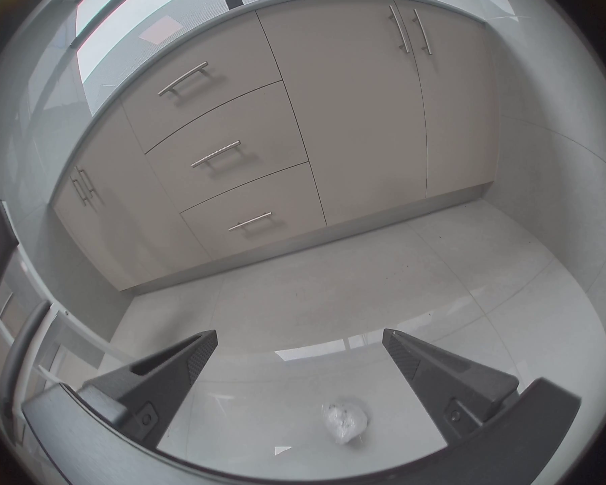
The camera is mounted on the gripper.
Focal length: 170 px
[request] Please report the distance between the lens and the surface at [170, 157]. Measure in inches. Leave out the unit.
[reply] 15.7
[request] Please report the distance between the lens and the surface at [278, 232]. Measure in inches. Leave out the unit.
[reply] 23.2
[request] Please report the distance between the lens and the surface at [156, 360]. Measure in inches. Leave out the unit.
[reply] 1.8
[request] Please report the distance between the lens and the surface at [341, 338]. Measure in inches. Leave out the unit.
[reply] 15.5
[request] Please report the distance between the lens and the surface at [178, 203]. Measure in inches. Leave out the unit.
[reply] 19.1
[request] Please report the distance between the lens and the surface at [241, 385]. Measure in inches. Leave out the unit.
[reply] 13.7
